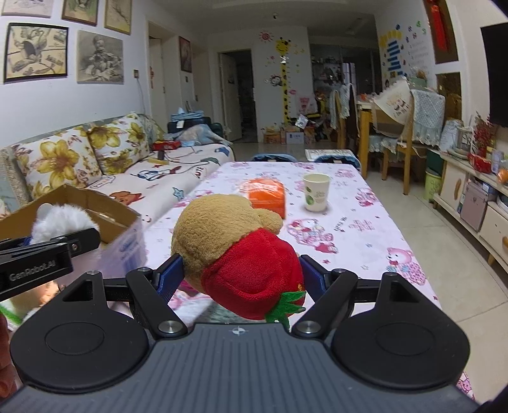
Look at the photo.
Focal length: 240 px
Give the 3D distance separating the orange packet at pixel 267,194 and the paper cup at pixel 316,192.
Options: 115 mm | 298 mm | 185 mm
115 mm
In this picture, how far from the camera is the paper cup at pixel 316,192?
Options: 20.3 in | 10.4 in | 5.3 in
20.3 in
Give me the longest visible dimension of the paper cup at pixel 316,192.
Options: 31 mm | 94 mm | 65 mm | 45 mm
94 mm
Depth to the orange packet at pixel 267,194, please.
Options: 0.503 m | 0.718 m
0.503 m
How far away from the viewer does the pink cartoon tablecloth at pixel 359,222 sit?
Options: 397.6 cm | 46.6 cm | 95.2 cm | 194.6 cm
46.6 cm
